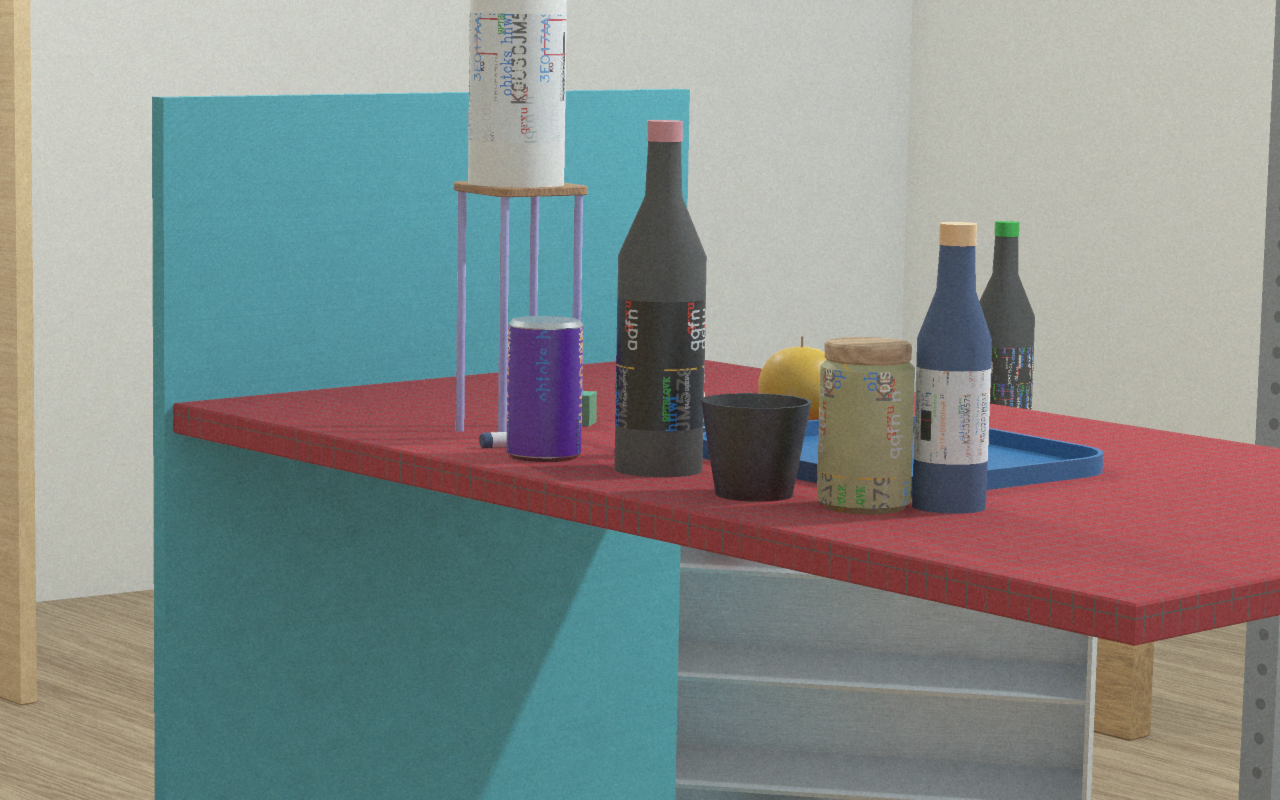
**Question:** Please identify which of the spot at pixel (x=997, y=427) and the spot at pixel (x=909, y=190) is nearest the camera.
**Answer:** spot at pixel (x=997, y=427)

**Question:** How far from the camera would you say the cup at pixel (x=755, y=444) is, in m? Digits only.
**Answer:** 2.46

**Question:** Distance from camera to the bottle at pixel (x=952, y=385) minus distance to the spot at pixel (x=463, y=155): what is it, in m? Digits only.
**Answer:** -0.76

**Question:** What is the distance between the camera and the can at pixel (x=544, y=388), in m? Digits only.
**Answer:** 2.64

